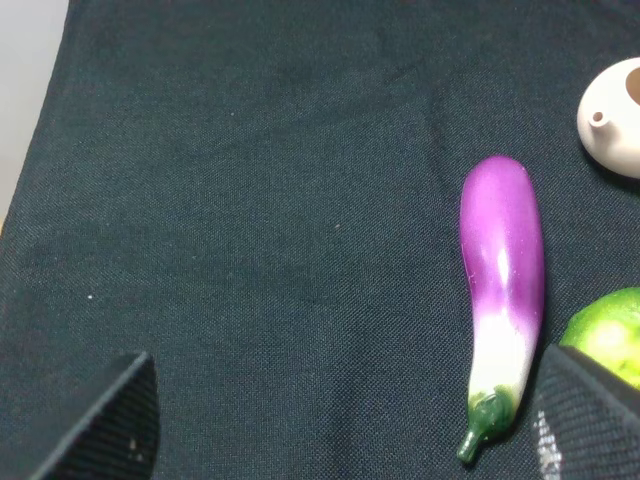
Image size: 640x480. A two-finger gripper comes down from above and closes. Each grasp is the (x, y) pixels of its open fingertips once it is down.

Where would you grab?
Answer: [[446, 293], [557, 303]]

